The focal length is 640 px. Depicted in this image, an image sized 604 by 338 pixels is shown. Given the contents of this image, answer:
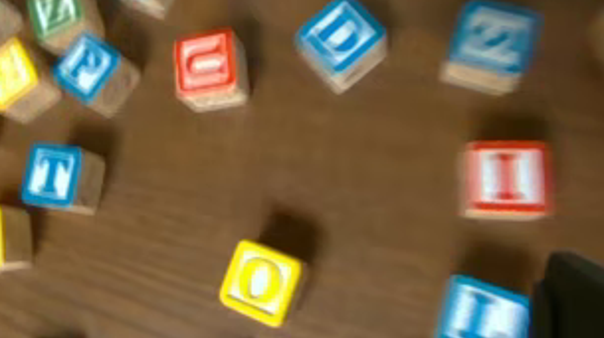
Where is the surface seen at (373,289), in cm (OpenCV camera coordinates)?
(3.1, 5.5, 31.5)

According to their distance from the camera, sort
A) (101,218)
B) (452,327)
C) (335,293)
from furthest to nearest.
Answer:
1. (101,218)
2. (335,293)
3. (452,327)

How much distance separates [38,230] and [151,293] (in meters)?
0.075

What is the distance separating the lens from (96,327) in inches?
13.03

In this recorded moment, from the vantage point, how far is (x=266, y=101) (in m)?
0.336

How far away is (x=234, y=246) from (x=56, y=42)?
5.75 inches

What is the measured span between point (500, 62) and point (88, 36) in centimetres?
20.1

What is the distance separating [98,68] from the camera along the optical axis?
1.050 feet

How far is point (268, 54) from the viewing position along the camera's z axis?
34.0cm

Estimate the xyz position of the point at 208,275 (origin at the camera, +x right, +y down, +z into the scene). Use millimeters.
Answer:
(-47, 53, 327)

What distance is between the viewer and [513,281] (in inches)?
12.12

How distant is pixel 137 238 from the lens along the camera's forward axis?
1.100 ft

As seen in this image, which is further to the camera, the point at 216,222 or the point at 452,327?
the point at 216,222

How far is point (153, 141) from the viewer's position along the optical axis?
34.2 cm

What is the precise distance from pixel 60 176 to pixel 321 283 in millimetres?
139

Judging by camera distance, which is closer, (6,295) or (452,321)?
(452,321)

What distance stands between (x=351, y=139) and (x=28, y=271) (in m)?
0.188

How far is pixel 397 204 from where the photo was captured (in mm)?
319

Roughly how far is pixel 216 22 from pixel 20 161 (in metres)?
0.138

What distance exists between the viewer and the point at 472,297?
0.917ft

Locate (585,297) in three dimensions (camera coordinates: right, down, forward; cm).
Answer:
(3.6, 1.6, 9.3)

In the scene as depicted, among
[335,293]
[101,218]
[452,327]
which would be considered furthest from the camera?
[101,218]

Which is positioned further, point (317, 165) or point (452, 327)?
point (317, 165)
